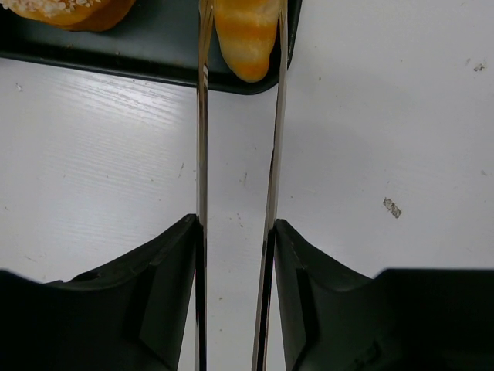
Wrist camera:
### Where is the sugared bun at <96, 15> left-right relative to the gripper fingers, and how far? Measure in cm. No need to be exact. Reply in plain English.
The arm's lateral step to align the jaws with the sugared bun at <96, 15> is 10 centimetres to the left.

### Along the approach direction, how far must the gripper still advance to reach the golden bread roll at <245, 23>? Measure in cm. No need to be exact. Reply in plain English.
Measured along the approach axis, the fingertips are short of the golden bread roll at <245, 23> by 14 centimetres.

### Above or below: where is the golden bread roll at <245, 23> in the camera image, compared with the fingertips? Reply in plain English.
The golden bread roll at <245, 23> appears above the fingertips in the camera image.

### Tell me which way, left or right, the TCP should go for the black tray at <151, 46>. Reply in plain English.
To bring the tool in line with the black tray at <151, 46>, nudge it left.

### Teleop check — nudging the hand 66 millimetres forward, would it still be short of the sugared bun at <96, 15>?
yes

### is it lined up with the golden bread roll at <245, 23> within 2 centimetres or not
no

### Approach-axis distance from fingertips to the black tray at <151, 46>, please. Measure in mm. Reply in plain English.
Along the tool axis, the black tray at <151, 46> sits beyond the tool tip by 178 millimetres.

